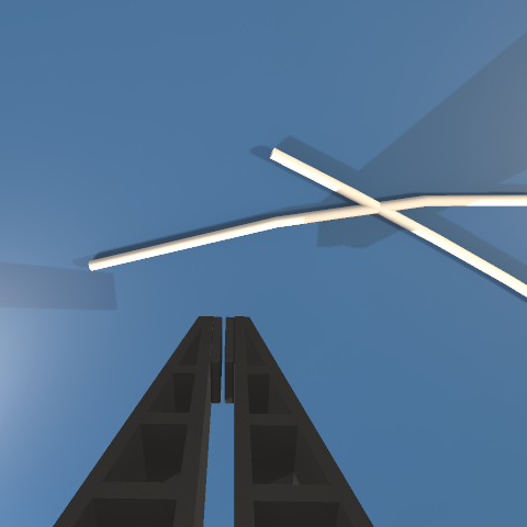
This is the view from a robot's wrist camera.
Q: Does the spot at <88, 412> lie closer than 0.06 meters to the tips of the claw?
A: Nope
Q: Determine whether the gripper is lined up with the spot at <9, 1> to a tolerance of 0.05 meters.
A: Nope
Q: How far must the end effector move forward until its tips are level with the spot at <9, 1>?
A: 1 inch
